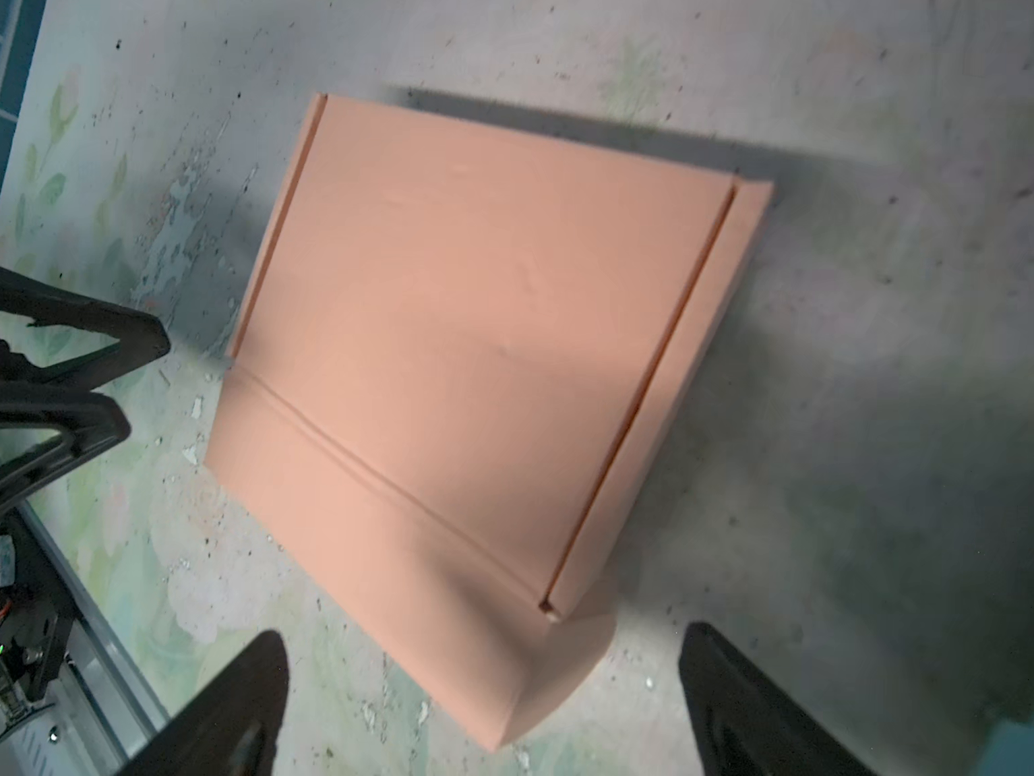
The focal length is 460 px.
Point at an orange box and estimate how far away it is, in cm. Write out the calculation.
Position in the image: (491, 285)
Endpoints: (367, 632), (544, 137)
Size in the image = √((544 − 367)² + (632 − 137)²) = 526 px
True size ≈ 13.5 cm
Depth = focal length × true size / size in the image = 460 × 13.5 / 526 = 11.8 cm
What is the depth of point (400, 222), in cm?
13.8
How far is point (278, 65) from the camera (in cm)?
24.8
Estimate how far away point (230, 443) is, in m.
0.166
